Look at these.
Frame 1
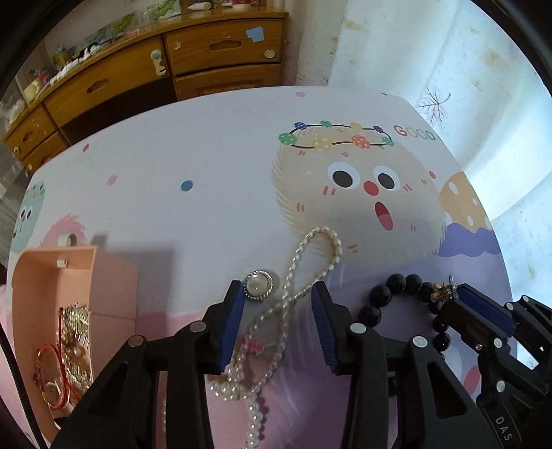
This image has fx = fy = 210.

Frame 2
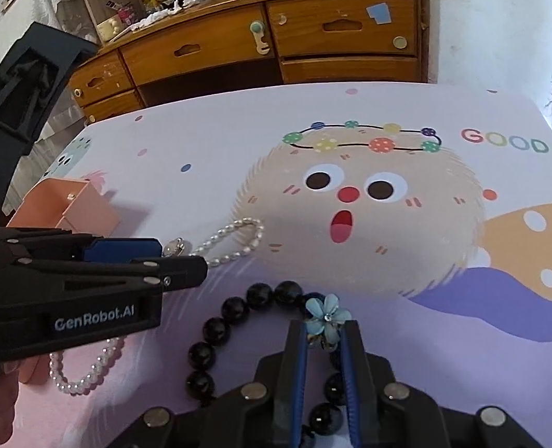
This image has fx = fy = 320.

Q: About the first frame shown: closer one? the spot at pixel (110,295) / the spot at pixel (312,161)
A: the spot at pixel (110,295)
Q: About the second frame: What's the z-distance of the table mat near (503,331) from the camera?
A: 12.2 centimetres
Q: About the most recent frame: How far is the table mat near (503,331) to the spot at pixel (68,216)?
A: 29.7 centimetres
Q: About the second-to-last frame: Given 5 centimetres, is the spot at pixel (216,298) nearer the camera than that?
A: no
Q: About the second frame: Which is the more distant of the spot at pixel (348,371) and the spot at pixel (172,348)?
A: the spot at pixel (172,348)
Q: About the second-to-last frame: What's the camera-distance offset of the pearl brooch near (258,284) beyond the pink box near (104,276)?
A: 4.3 centimetres
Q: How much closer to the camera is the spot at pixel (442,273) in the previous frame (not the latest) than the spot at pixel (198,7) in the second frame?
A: 53.5 centimetres
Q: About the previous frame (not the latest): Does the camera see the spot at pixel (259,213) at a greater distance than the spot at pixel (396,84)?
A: no
